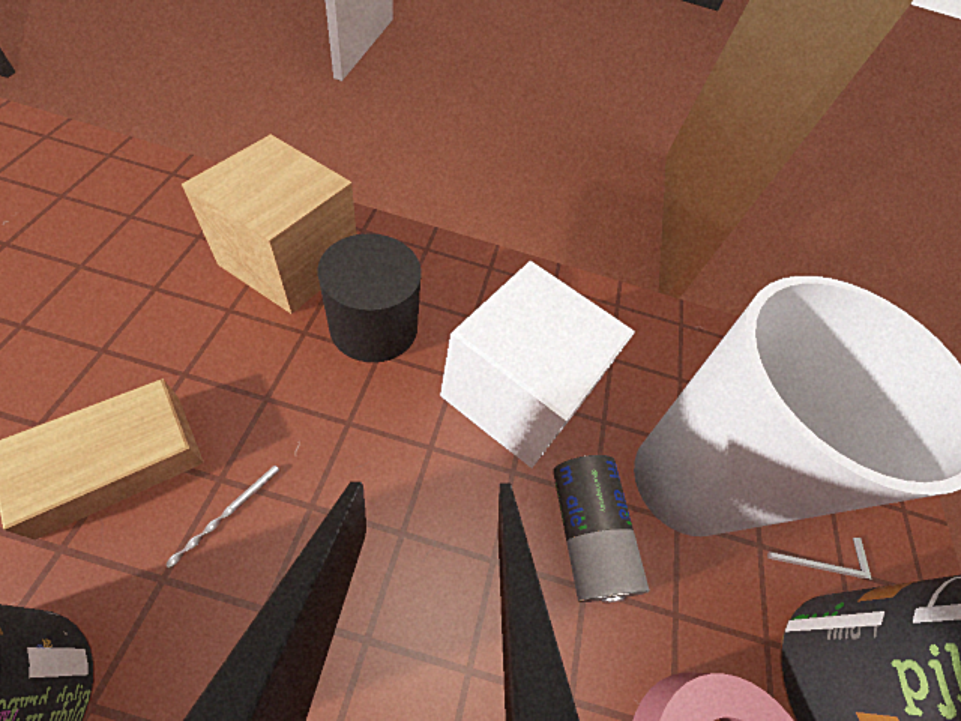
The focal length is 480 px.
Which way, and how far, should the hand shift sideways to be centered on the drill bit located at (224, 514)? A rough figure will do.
0.09 meters left or so.
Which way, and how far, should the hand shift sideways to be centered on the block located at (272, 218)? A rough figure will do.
0.08 meters left or so.
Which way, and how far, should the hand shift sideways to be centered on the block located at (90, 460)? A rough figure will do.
0.13 meters left or so.
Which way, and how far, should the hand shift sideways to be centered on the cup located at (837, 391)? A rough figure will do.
0.14 meters right or so.
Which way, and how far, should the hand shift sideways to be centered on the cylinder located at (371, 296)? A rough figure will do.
0.03 meters left or so.
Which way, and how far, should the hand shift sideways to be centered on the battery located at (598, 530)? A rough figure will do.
0.05 meters right or so.
